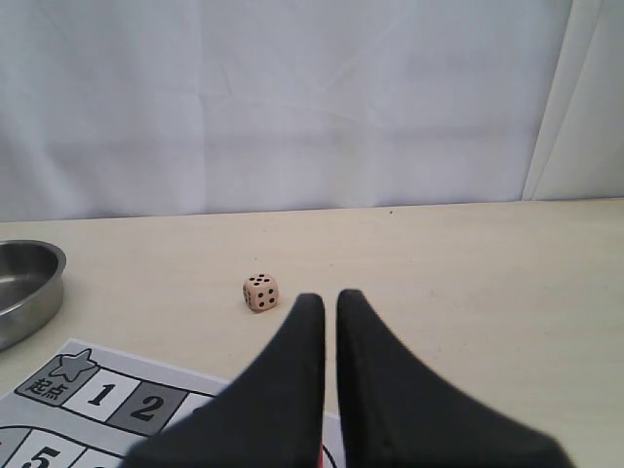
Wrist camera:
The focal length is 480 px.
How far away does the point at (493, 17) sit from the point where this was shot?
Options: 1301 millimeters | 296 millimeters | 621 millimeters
621 millimeters
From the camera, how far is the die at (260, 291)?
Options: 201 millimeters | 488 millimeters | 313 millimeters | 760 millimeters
488 millimeters
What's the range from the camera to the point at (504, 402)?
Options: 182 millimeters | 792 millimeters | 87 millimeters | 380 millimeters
380 millimeters
